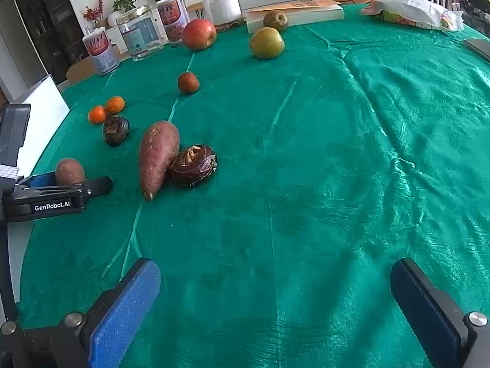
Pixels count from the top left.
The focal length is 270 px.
I'd like to know the width of the dark brown wrinkled fruit at <193, 165>.
1) 12 cm 2) 20 cm 3) 7 cm 4) 5 cm
=> 4
What depth would a depth sensor at the camera report for the green-yellow fruit at <266, 41>?
1) 37 cm 2) 22 cm 3) 13 cm 4) 62 cm
=> 1
Who is nearer to the camera, the dark brown wrinkled fruit at <193, 165> or the brownish fruit at <275, 20>?
1) the brownish fruit 2) the dark brown wrinkled fruit
=> 2
Quick check: how far is the flat box at <297, 10> from the green-yellow fruit at <266, 41>?
1) 20 cm 2) 32 cm 3) 52 cm
=> 1
